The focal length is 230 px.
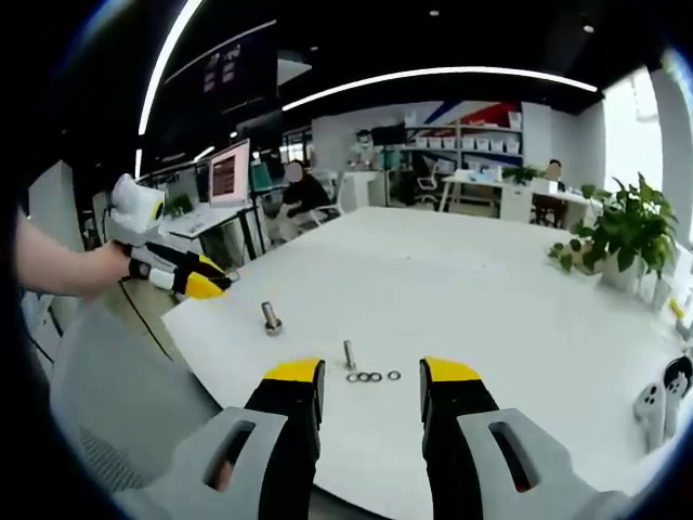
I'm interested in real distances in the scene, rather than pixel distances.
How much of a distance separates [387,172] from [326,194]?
1.989m

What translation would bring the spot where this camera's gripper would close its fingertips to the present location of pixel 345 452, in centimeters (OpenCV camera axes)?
(-3.4, 17.4, 7.2)

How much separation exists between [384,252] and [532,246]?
21.92 inches

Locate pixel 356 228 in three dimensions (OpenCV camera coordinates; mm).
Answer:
(-33, -133, 971)

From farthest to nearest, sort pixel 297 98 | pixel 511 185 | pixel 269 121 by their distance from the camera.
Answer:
pixel 297 98 → pixel 511 185 → pixel 269 121

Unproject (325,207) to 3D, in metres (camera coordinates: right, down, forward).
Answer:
(-0.424, -0.562, 2.418)

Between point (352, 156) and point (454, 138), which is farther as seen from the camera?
point (352, 156)

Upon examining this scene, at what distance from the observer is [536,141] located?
3.388 meters

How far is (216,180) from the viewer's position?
31.81 inches

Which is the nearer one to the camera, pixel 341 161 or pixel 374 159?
pixel 374 159

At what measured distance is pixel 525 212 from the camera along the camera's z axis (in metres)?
2.341

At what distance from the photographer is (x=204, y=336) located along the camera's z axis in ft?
1.271

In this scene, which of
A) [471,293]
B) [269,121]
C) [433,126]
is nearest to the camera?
[471,293]

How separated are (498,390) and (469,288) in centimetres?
28.0

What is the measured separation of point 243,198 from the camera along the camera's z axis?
72.6cm

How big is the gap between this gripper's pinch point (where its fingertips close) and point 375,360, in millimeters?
237

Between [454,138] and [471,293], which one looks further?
[454,138]

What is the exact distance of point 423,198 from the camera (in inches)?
181.90

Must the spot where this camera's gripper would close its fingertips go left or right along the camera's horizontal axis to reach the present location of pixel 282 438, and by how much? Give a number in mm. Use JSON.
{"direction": "left", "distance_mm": 36}

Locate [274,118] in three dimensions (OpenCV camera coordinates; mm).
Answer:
(-826, -1290, 1695)

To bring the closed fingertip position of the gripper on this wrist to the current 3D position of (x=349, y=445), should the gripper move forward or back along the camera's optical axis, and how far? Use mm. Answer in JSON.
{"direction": "forward", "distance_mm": 81}

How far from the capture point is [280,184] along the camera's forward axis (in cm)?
204.9

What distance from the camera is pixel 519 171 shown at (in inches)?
101.10

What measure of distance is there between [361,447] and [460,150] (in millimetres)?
5499

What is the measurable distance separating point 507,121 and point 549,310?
17.562ft

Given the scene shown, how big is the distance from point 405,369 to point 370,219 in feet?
2.774

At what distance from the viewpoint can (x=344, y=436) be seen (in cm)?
22.2
